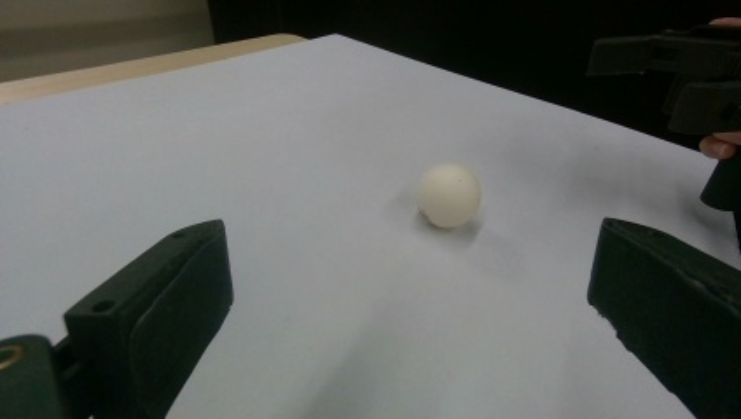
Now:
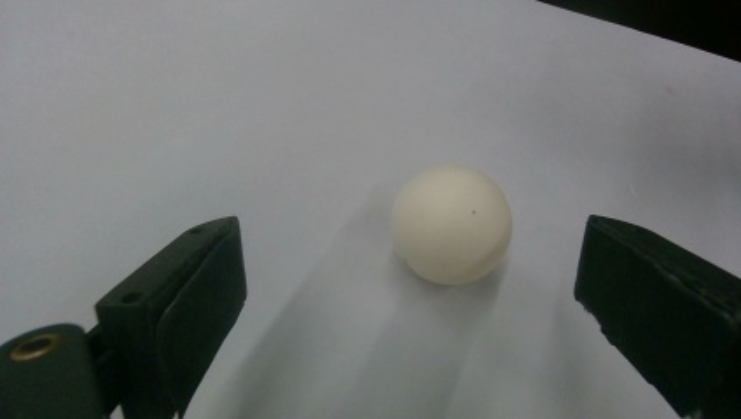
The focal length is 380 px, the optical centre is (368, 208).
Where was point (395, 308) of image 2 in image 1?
[418, 241]
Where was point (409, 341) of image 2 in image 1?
[426, 255]
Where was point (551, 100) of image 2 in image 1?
[515, 149]
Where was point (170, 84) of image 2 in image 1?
[273, 128]
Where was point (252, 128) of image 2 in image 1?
[327, 154]
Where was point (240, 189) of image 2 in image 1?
[324, 183]
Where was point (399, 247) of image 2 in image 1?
[421, 203]
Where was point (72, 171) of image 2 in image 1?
[227, 169]
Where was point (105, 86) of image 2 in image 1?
[235, 127]
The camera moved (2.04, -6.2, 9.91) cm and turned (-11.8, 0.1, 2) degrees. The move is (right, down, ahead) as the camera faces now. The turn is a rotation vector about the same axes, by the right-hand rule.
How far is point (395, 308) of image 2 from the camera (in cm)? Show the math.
Same point in image 1: (418, 241)
Lens distortion: small
Corrected for the turn = (418, 241) rotated by (11.8, -0.1, -2) degrees = (417, 161)
Shift in y = 161 − 308 = -147 px
Pixels from centre = 161 − 208 = -47 px
Depth = (focal length × move down − pixels from centre × move ahead) / shift = (380 × (-6.2) − (-47) × 9.91) / (-147) = (-2356 − (-465.77)) / (-147) = -1890.23 / (-147) = 12.9 cm
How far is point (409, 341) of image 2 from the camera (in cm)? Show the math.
Same point in image 1: (426, 255)
Lens distortion: small
Corrected for the turn = (426, 255) rotated by (11.8, -0.1, -2) degrees = (425, 174)
Shift in y = 174 − 341 = -167 px
Pixels from centre = 174 − 208 = -34 px
Depth = (focal length × move down − pixels from centre × move ahead) / shift = (380 × (-6.2) − (-34) × 9.91) / (-167) = (-2356 − (-336.94)) / (-167) = -2019.06 / (-167) = 12.1 cm
